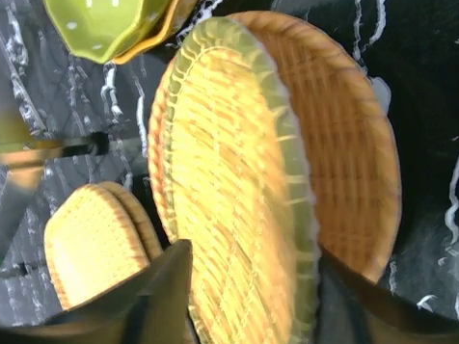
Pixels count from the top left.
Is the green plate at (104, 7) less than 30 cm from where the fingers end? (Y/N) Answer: Y.
